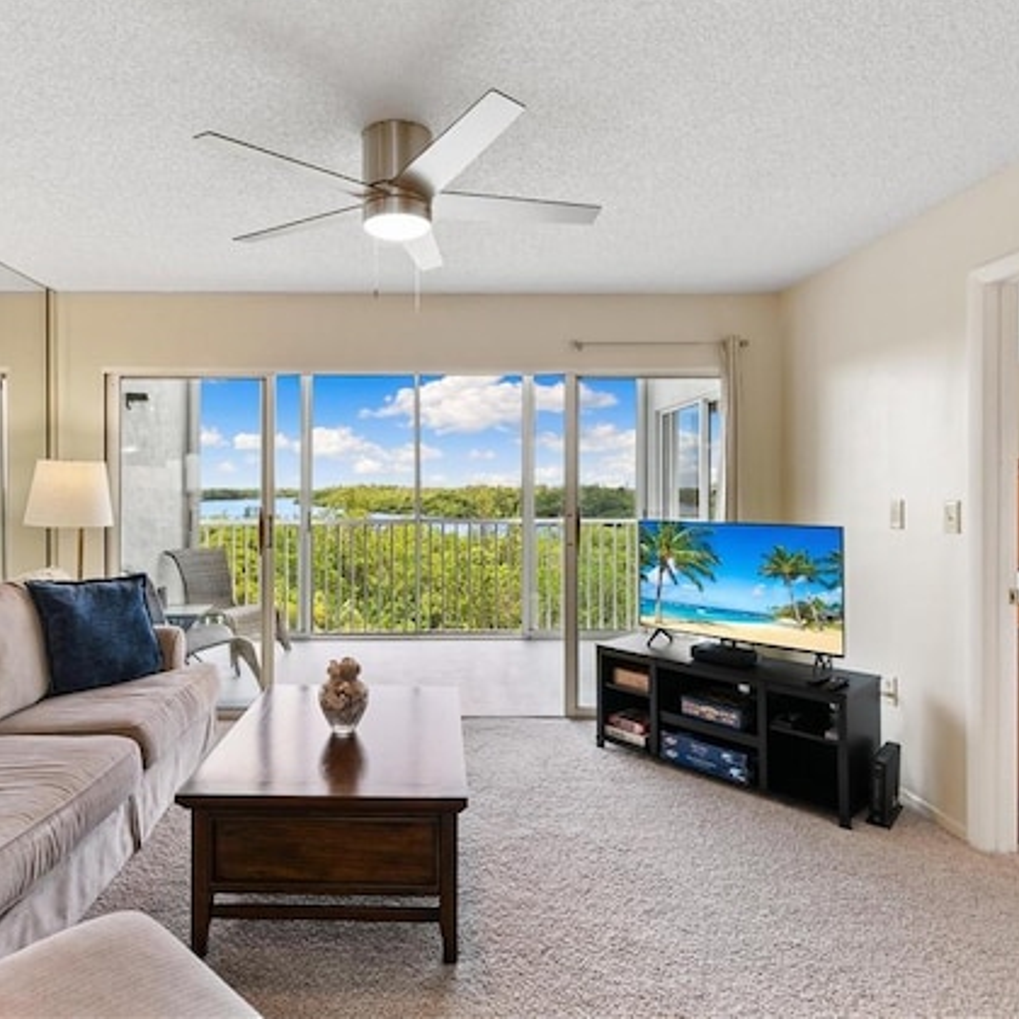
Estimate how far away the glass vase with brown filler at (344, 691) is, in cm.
249.4
